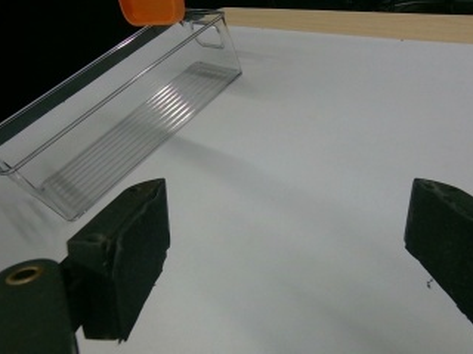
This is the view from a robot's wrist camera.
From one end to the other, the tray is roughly 253 mm.
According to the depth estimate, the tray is 391 mm from the camera.
